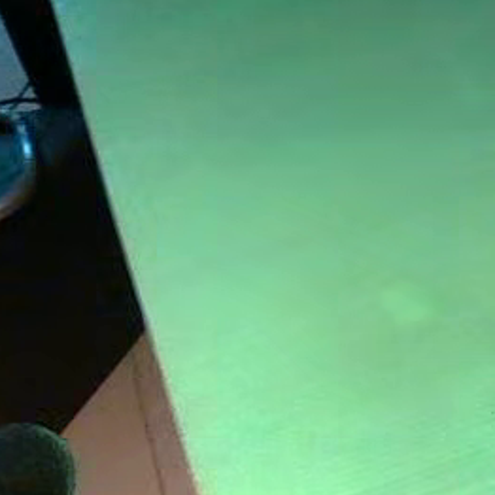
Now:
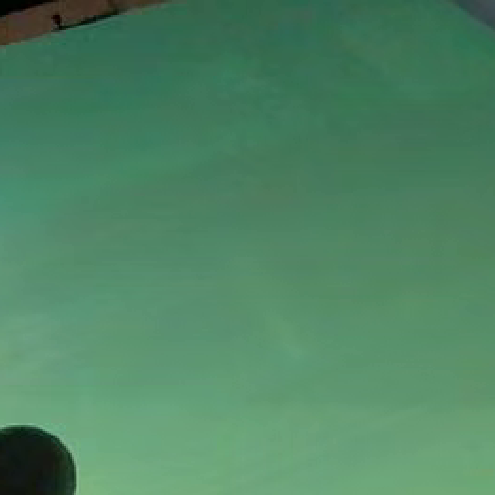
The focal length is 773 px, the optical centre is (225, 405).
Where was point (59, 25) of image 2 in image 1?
out of view
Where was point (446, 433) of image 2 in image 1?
out of view
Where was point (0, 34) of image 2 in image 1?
out of view
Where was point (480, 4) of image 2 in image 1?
out of view
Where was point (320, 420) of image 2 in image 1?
out of view
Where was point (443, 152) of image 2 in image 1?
out of view
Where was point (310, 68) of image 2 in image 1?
out of view
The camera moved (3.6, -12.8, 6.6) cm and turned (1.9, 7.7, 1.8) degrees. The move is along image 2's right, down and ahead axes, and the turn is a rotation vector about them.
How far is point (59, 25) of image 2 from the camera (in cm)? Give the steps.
Same point in image 1: out of view, so can't triangulate
Estimated depth ≈ 80.5 cm
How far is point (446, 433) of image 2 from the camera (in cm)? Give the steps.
Same point in image 1: out of view, so can't triangulate
Estimated depth ≈ 31.9 cm
